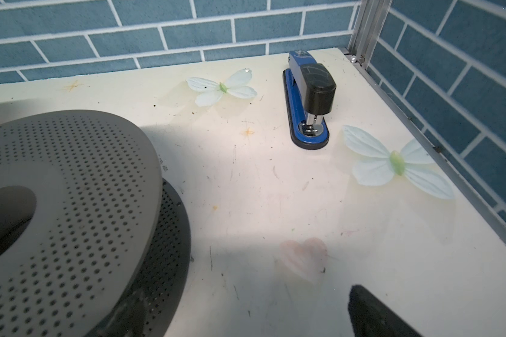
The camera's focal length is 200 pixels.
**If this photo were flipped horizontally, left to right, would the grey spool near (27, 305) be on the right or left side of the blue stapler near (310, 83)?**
right

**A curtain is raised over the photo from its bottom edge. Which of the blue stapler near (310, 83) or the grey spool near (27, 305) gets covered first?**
the grey spool

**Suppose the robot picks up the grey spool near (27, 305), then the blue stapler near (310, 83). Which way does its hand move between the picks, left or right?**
right

